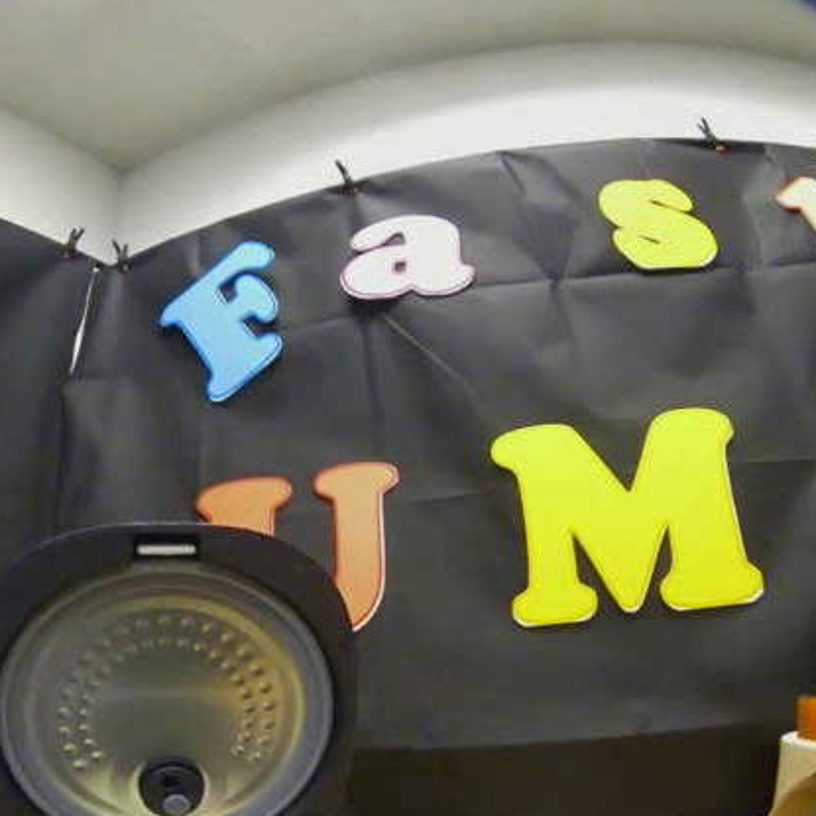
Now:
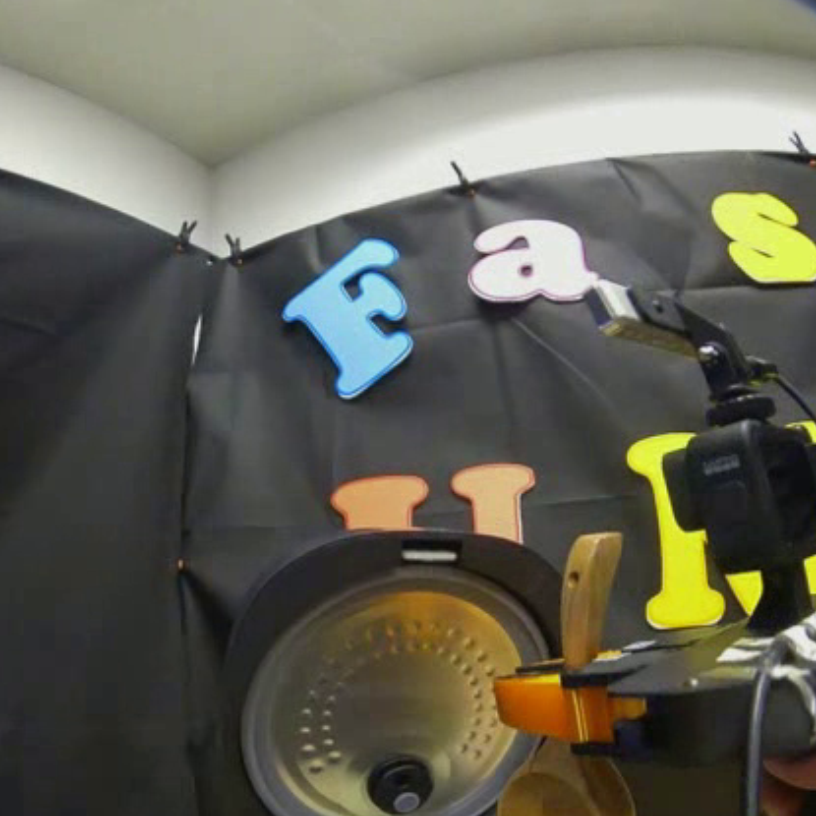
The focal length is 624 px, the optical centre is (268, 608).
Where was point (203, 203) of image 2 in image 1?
[106, 210]
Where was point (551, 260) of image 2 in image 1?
[426, 255]
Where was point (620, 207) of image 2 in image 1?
[502, 199]
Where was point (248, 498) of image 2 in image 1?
[116, 504]
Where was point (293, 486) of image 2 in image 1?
[161, 491]
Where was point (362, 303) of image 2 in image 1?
[236, 306]
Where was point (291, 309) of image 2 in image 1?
[168, 314]
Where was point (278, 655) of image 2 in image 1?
[22, 653]
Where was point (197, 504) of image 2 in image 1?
[68, 510]
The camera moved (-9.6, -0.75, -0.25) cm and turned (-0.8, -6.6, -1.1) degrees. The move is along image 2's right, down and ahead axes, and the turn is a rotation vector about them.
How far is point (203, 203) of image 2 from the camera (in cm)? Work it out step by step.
Match in image 1: (106, 210)
Lens distortion: too large to triangulate
Estimated depth: about 154.1 cm
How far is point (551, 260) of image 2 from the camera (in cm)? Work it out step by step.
Match in image 1: (426, 255)
Lens distortion: too large to triangulate
Estimated depth: about 76.9 cm
